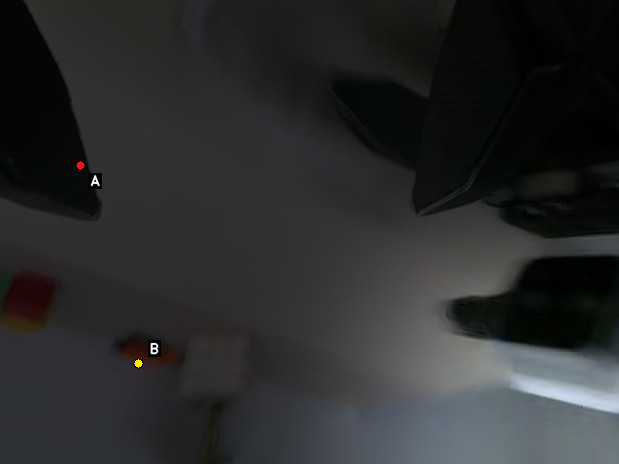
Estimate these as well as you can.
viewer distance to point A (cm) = 9.2
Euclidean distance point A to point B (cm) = 62.5
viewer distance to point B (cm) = 64.7
